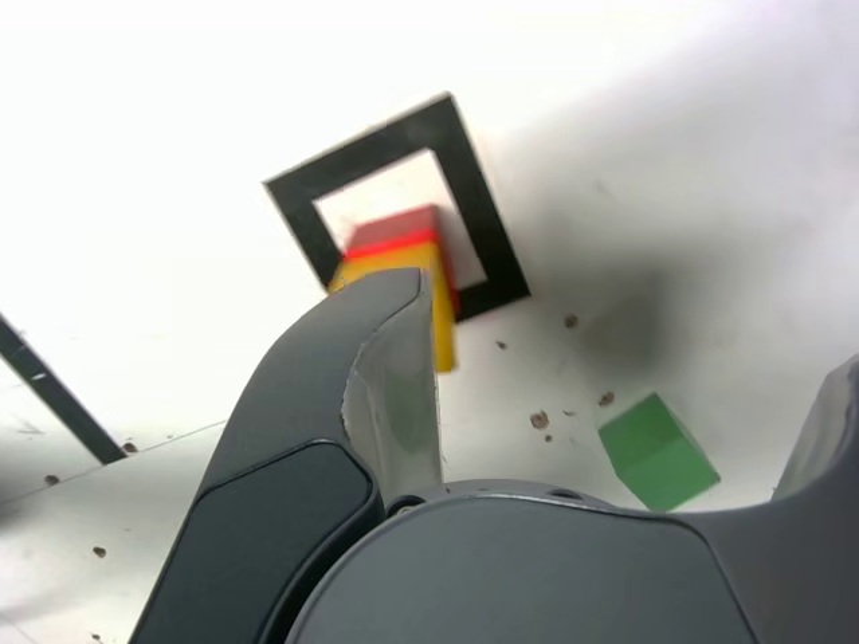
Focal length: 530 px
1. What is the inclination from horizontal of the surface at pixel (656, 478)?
~7 deg
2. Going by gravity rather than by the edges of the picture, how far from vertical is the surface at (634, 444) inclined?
~1 deg
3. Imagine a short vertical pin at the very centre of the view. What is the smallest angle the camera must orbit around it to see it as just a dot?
~26 deg
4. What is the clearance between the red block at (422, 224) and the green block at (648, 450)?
~0.131 m
